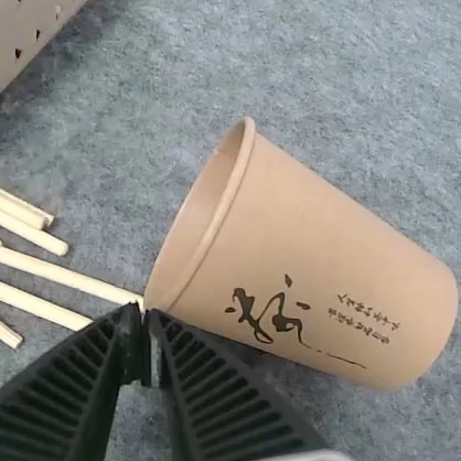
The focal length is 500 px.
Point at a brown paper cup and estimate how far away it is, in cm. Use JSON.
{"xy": [274, 261], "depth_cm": 12.6}
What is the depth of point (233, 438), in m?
0.081
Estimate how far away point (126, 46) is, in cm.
20.0
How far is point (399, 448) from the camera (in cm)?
16.4
